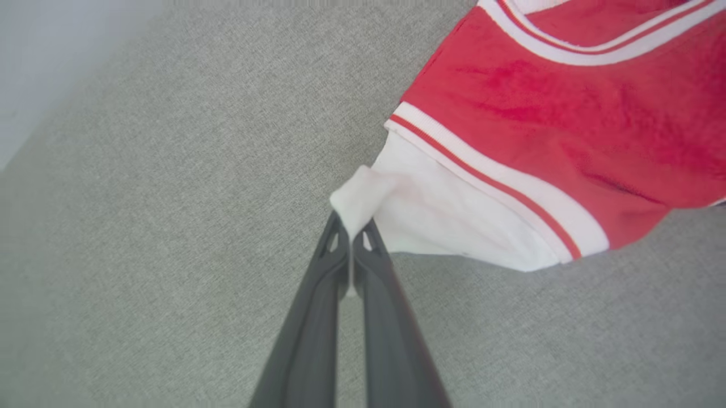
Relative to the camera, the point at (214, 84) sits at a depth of 7.4 in.
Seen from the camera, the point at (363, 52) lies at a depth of 6.8 in.
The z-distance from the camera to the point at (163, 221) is 7.2 in.
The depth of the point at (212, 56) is 7.6 in.
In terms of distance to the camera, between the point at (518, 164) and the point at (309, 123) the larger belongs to the point at (309, 123).
